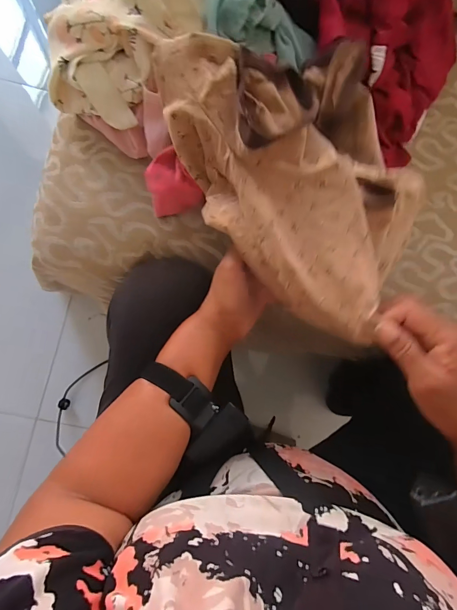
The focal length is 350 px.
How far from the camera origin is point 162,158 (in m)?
0.409

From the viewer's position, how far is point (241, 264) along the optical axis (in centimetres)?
36.0

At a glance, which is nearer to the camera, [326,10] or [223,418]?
[223,418]

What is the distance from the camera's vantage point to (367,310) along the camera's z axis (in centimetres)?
29.1

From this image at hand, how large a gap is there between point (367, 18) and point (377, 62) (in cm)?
4.7

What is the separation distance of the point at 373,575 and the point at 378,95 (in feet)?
1.616

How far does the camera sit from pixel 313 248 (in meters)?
0.315

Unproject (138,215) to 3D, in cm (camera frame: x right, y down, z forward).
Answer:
(-11.7, -11.7, 45.0)

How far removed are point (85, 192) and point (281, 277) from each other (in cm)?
29.9

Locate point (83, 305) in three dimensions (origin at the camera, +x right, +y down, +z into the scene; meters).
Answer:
(-0.357, 0.002, 0.853)

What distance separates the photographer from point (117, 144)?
0.446m

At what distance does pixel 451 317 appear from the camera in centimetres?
47.3

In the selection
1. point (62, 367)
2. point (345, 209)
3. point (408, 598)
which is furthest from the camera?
point (62, 367)

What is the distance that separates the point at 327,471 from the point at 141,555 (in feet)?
0.741

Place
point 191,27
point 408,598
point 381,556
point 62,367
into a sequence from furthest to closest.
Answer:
point 62,367, point 191,27, point 381,556, point 408,598

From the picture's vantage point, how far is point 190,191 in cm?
42.1

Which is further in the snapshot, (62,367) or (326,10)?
(62,367)

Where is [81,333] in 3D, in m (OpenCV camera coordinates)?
(-0.368, 0.070, 0.865)

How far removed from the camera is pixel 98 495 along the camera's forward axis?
0.961ft

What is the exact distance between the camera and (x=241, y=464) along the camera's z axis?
0.372 m

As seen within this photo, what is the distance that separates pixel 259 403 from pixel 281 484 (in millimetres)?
934

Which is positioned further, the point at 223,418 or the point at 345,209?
the point at 223,418

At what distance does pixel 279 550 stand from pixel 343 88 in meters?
0.426
